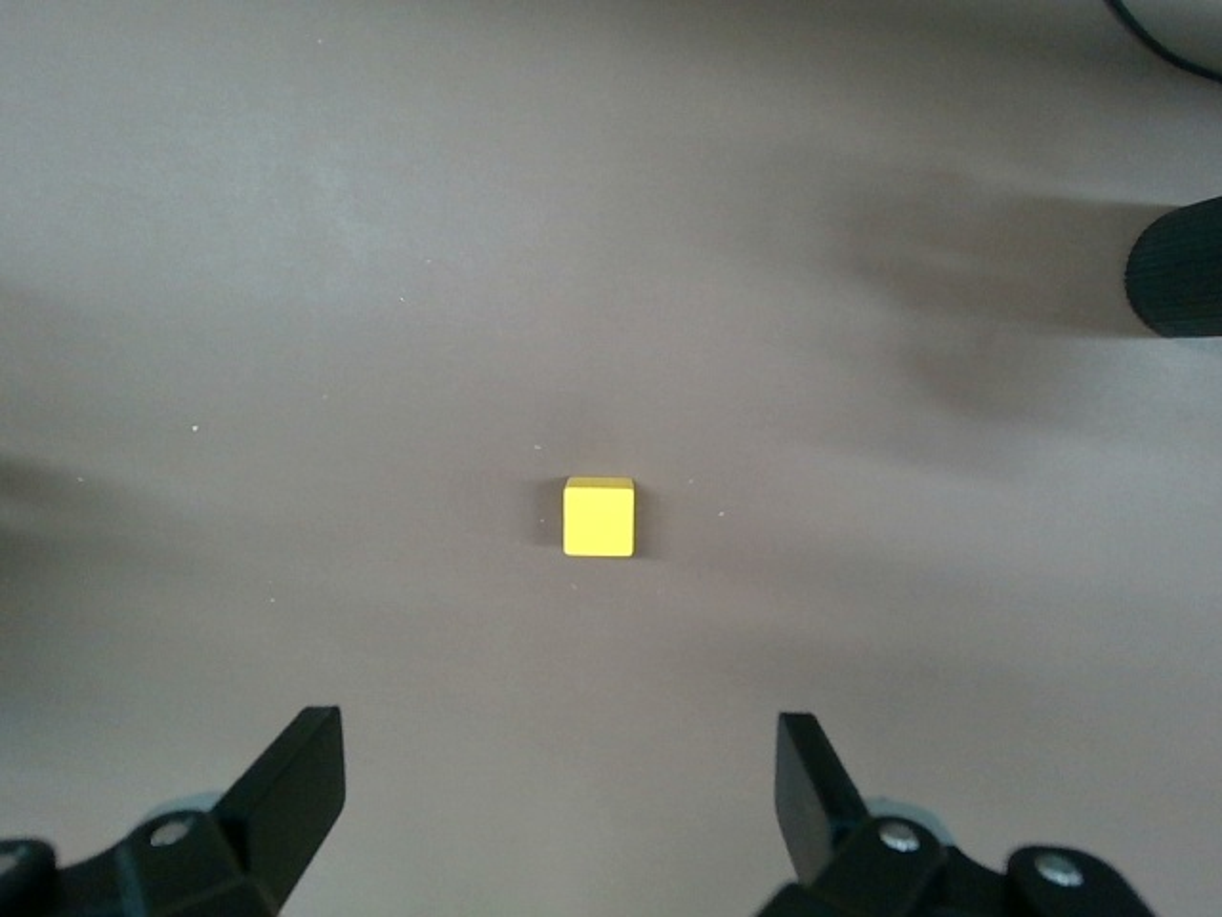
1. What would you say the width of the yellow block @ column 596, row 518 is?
about 0.053 m
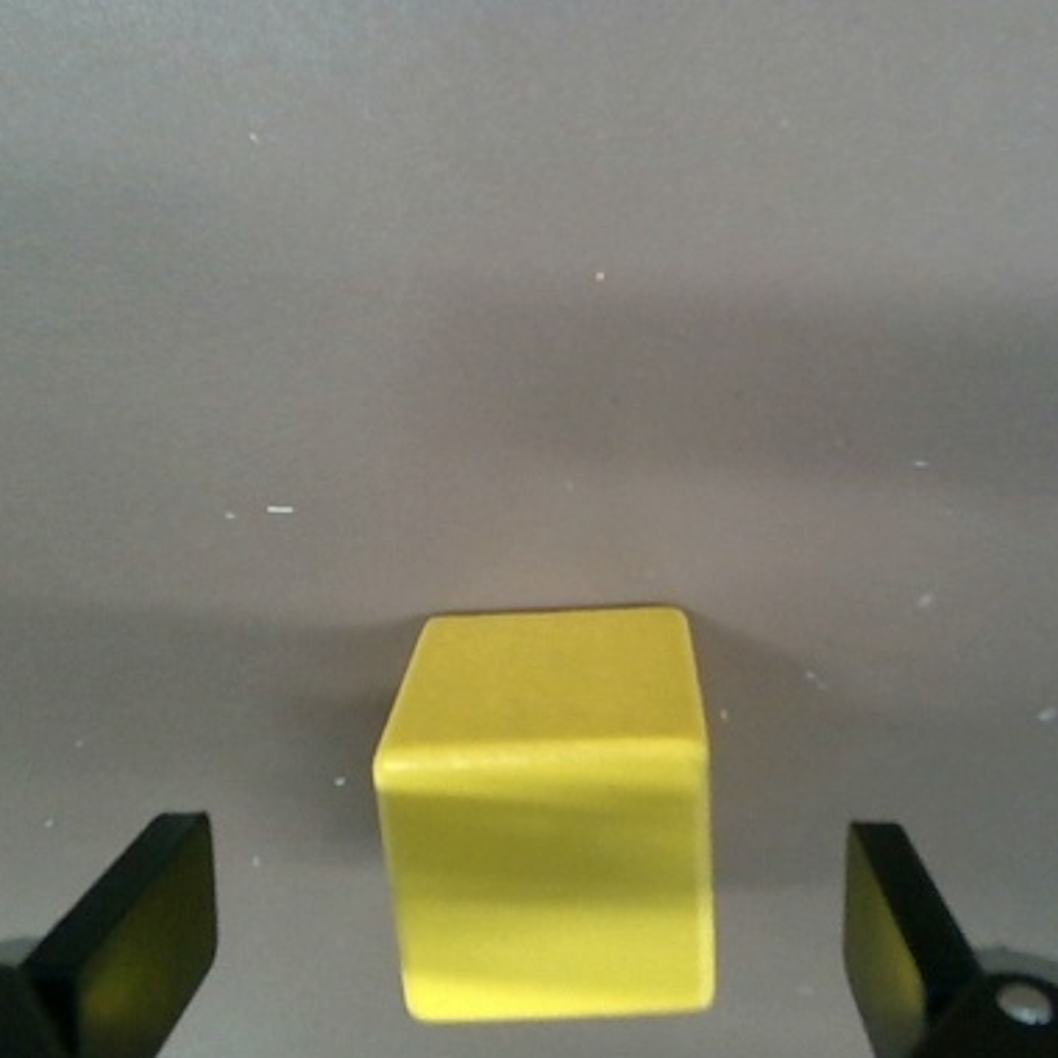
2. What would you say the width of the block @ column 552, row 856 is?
about 0.049 m
